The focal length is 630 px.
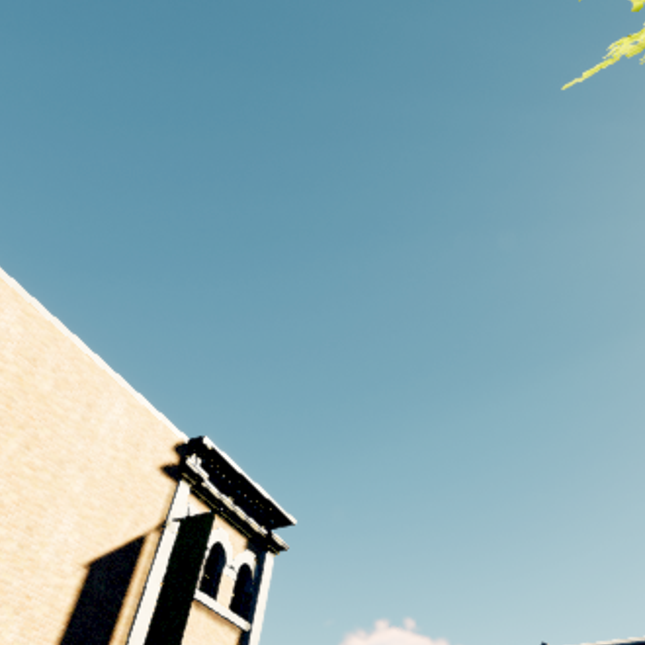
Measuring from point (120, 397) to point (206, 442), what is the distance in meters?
2.00

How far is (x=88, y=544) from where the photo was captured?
32.7 feet

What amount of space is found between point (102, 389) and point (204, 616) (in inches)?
182

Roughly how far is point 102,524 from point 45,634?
1.84 metres

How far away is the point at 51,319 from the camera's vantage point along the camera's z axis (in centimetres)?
1103

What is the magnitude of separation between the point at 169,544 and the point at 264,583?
9.79 feet

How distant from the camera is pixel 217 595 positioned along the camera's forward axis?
12160mm

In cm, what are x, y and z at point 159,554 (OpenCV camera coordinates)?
(-278, 413, 1103)

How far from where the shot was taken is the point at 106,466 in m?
10.8

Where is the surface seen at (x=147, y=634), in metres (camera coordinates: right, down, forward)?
(-2.73, 5.02, 9.91)

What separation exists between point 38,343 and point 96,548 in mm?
3340

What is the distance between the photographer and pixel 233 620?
12.2m

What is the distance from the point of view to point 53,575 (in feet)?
30.5

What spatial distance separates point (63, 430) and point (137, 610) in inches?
124

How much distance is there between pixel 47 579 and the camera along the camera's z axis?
9.19m

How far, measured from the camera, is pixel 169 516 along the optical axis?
11.5 meters

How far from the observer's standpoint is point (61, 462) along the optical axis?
33.1ft

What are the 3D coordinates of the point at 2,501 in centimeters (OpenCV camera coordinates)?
(-431, 254, 907)
